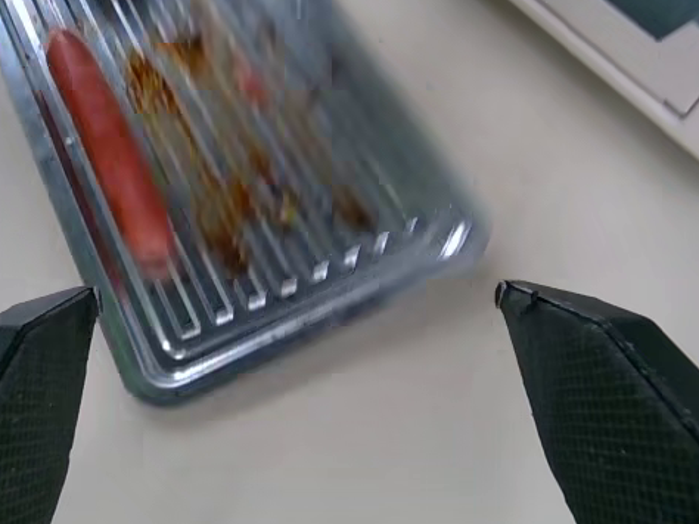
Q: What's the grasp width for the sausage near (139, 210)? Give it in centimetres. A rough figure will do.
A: 2 centimetres
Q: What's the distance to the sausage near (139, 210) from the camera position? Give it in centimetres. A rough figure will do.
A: 21 centimetres
